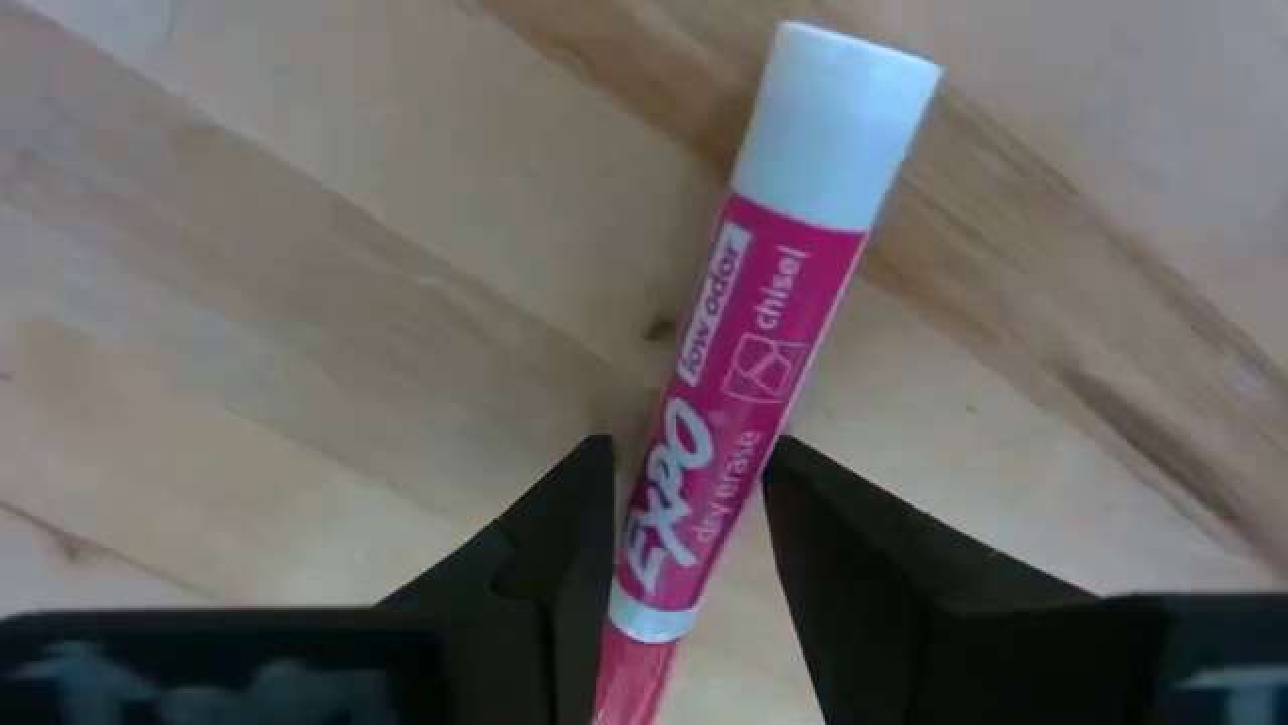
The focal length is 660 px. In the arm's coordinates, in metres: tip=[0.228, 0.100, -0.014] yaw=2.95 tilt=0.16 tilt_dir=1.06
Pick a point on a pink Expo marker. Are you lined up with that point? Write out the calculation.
Pink Expo marker: pixel (735, 383)
Spot straight below the gripper: (702, 469)
Offset right in the picture ≈ 0.003 m
Offset up in the picture ≈ 0.026 m
Picture right, in the arm's axes = (cos(yaw), sin(yaw)) = (cos(2.95), sin(2.95)) = (-0.982, 0.190)
Picture up, in the arm's axes = (-sin(yaw), cos(yaw)) = (-0.190, -0.982)
Move = offset right * picture right + offset up * picture up = 0.003 * (-0.982, 0.190) + 0.026 * (-0.190, -0.982) = (-0.008, -0.025) m
Goal = tip + move = (0.228, 0.100) + (-0.008, -0.025) = (0.220, 0.075) m
Length of the move = sqrt((-0.008)^2 + (-0.025)^2) = 0.026 m
Lined up (within 0.02 m)? 0.026 >= 0.02, so no
